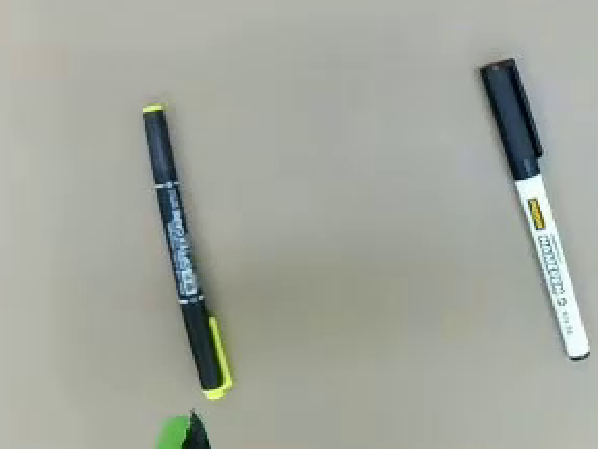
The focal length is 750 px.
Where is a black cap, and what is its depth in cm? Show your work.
Location: (510, 106)
Edge pixels: (496, 62), (531, 176)
Span in pixels = sqrt((531 - 496)^2 + (176 - 62)^2) = 119 px
Physical span ≈ 5.1 cm
Depth = focal length * physical span / span in pixels = 750 * 5.1 / 119 = 32.1 cm
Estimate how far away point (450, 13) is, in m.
0.313
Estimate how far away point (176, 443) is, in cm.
12.4
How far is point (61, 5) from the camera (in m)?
0.313
